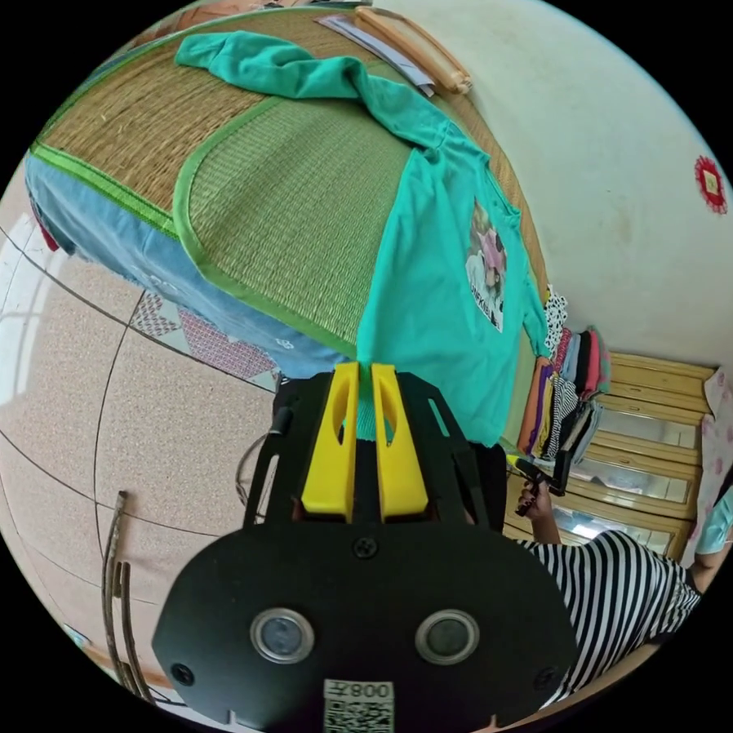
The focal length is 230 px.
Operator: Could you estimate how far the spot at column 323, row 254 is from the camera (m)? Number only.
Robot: 0.257
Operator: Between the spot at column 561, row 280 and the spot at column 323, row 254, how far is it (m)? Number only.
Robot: 1.726
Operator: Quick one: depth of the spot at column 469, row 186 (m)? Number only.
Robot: 0.478
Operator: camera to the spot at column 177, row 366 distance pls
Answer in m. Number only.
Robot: 0.663
